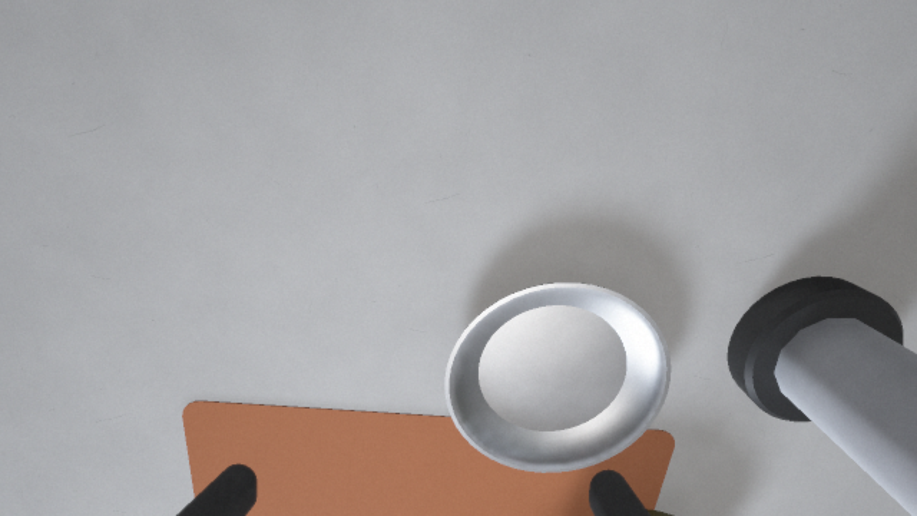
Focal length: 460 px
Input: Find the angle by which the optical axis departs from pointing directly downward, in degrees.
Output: 21 deg
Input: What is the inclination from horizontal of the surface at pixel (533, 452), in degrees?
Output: 35 deg
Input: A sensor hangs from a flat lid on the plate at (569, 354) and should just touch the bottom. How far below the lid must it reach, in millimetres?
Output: 14 mm
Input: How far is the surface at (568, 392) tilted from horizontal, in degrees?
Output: 0 deg
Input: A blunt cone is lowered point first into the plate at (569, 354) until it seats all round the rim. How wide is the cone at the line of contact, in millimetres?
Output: 128 mm
